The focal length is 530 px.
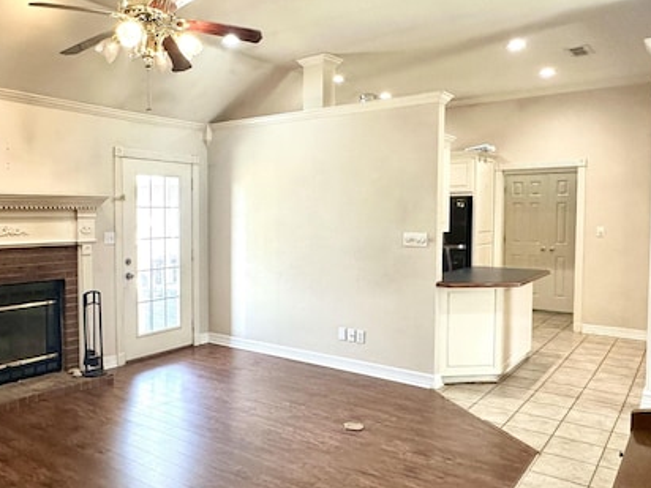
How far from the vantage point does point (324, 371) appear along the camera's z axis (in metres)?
5.24

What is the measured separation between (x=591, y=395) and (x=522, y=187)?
160 inches

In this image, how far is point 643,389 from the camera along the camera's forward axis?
4.48m

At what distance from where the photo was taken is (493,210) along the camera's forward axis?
764 cm

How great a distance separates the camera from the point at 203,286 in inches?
243

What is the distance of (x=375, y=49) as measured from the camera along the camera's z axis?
201 inches

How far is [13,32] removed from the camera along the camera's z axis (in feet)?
12.3

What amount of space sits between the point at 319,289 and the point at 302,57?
2.33 m

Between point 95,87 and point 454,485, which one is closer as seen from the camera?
point 454,485

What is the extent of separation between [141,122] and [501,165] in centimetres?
473

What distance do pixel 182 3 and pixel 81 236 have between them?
109 inches

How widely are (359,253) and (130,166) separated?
8.04 feet

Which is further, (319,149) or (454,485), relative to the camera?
(319,149)

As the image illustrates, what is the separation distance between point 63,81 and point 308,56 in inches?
90.4

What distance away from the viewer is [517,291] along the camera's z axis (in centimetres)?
527

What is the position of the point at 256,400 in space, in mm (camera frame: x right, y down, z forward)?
(-575, 1291, 4383)

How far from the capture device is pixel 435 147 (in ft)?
15.3

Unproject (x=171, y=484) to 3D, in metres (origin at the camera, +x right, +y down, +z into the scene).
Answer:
(-0.88, 1.37, 2.99)

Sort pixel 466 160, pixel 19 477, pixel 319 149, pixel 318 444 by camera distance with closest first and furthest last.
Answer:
1. pixel 19 477
2. pixel 318 444
3. pixel 319 149
4. pixel 466 160

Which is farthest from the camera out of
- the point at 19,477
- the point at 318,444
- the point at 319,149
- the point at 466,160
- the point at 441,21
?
the point at 466,160

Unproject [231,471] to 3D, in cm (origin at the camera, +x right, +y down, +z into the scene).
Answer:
(-57, 136, 317)

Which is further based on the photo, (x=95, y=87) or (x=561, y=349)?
(x=561, y=349)

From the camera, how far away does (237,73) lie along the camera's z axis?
5461 millimetres
